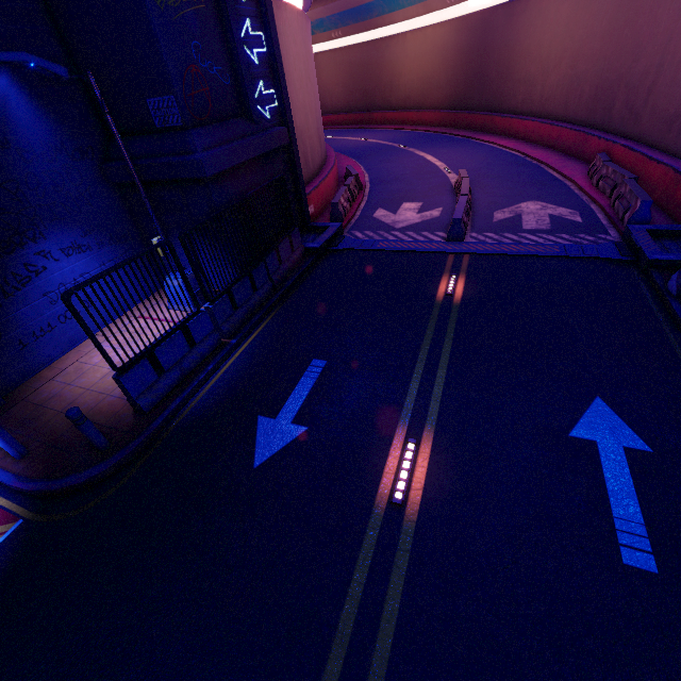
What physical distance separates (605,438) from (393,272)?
283 inches

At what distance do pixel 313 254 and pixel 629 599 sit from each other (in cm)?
1146

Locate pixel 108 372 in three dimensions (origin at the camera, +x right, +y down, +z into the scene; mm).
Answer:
(-5777, 806, 8461)

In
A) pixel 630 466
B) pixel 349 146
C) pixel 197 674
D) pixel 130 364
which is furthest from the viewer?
pixel 349 146

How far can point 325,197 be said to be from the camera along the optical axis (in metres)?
16.9

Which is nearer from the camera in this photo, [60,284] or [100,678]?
[100,678]

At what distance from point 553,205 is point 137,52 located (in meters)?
14.8

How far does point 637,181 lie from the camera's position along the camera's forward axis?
44.7 ft

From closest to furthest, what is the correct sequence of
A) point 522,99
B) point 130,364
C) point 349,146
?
point 130,364, point 522,99, point 349,146

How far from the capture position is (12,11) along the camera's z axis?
7504mm

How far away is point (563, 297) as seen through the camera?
8.89m

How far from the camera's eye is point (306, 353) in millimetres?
8383

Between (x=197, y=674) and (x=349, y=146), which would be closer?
(x=197, y=674)

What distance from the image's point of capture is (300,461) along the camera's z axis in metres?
6.04

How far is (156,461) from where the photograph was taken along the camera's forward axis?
6422 millimetres

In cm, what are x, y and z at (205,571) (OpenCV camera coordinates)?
(-191, 328, 482)

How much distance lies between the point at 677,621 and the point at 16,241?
13418 millimetres

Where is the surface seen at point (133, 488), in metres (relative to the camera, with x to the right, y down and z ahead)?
(-3.66, 2.62, 6.02)

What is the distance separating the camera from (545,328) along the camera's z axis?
26.3 feet

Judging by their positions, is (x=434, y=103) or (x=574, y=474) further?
(x=434, y=103)

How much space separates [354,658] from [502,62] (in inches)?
1338

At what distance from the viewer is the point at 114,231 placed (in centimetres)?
1019

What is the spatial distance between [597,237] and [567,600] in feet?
37.0
